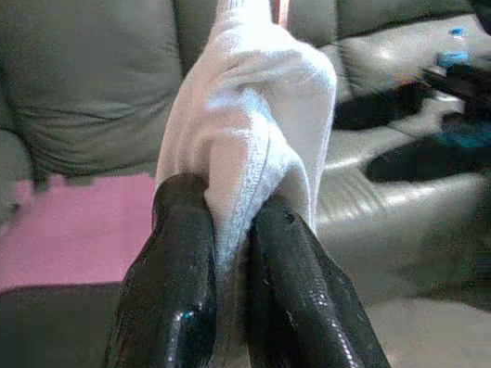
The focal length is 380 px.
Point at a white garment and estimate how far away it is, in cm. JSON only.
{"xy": [256, 82], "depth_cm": 8.7}
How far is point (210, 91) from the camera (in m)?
0.090
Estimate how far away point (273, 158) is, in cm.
7.6
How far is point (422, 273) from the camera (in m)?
0.896
